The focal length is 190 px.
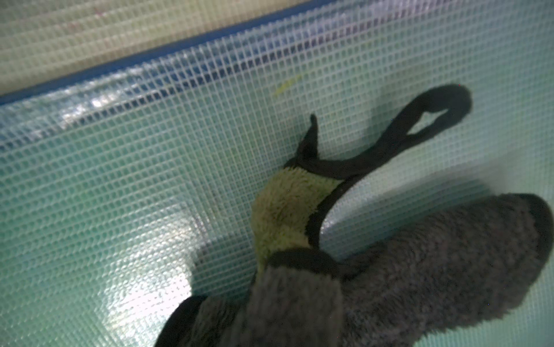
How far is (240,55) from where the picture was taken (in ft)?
0.281

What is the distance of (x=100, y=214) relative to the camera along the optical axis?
9.0 centimetres

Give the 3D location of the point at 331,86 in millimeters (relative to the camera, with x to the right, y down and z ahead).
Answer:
(27, -39, 94)

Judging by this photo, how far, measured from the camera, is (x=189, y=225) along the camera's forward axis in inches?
3.84

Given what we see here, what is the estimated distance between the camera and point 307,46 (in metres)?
0.088

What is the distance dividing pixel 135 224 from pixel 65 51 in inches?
2.84

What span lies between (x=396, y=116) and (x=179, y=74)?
10.5 cm

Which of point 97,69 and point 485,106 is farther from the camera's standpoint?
point 485,106

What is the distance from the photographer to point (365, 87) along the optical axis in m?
0.095

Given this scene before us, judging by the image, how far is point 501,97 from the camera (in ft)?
0.340

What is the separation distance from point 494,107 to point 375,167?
0.076 meters

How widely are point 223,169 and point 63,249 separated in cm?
8.1

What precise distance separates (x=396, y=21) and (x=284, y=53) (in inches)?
2.15

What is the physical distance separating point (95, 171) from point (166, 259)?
0.050 meters

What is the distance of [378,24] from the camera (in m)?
0.090

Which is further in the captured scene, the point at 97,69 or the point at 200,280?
the point at 200,280

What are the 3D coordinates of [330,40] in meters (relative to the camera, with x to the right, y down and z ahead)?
(0.025, -0.057, 0.089)

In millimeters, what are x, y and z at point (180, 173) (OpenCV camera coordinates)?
(-45, 0, 92)

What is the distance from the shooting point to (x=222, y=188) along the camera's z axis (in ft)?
0.318

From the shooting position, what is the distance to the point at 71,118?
0.267 feet
